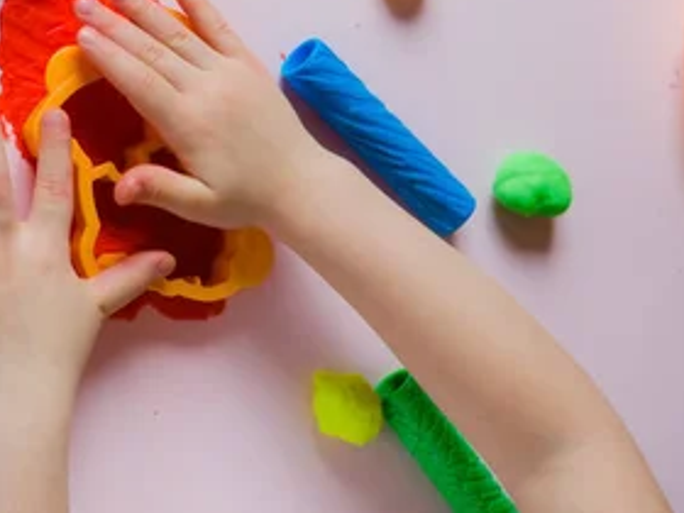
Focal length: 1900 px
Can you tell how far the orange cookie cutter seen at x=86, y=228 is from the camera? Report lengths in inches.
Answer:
Approx. 29.5 inches
